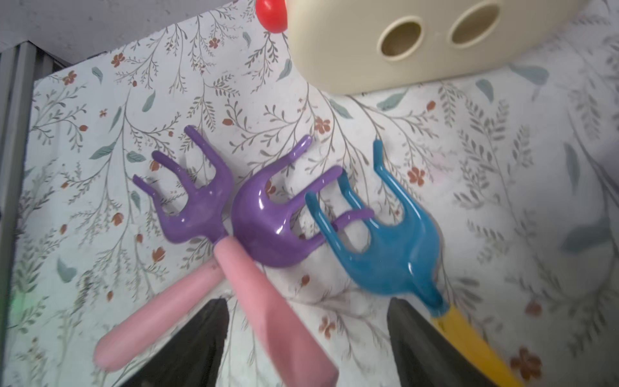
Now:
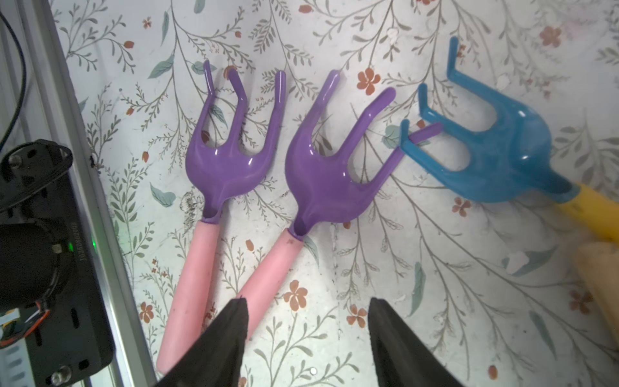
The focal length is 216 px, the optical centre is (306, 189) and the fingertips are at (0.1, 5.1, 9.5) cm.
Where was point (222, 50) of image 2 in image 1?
[155, 144]
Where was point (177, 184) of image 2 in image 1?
[82, 260]
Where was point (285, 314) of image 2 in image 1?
out of view
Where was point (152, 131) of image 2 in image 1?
[77, 206]
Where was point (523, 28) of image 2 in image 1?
[395, 165]
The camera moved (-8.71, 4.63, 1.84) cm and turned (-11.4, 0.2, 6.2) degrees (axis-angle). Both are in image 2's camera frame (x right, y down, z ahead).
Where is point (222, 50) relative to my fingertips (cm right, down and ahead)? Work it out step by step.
Same point in image 1: (155, 144)
Lens distortion: small
Without the rotation = (155, 144) rotated by (11.4, -0.2, -6.2) degrees = (139, 115)
Disparity in x = 139 - 222 = -83 px
Pixels from centre = 139 - 306 = -167 px
Depth = (focal length * move right - pixels from centre * move ahead) / disparity = (216 * (-8.71) - (-167) * 1.84) / (-83) = (-1881.36 - (-307.28)) / (-83) = -1574.08 / (-83) = 19.0 cm
Right of the camera ≈ -7.4 cm
Down from the camera ≈ -11.5 cm
From the fingertips = (right, down, depth) - fingertips = (-7.4, -11.5, 19.0) - (0.1, 5.1, 9.5) = (-7.5, -16.6, 9.5) cm
Between the fingers? no
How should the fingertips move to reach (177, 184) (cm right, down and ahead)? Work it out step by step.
Same point in image 1: (82, 260)
Lens distortion: small
Without the rotation = (82, 260) rotated by (11.4, -0.2, -6.2) degrees = (99, 237)
Disparity in x = 99 - 177 = -78 px
Pixels from centre = 99 - 306 = -207 px
Depth = (focal length * move right - pixels from centre * move ahead) / disparity = (216 * (-8.71) - (-207) * 1.84) / (-78) = (-1881.36 - (-380.88)) / (-78) = -1500.48 / (-78) = 19.2 cm
Right of the camera = (x - centre x) * depth / focal length = (177 - 306) * 19.2 / 216 = -11.5 cm
Down from the camera = (y - centre y) * depth / focal length = (184 - 189) * 19.2 / 216 = -0.4 cm
From the fingertips = (right, down, depth) - fingertips = (-11.5, -0.4, 19.2) - (0.1, 5.1, 9.5) = (-11.6, -5.5, 9.7) cm
Between the fingers? no
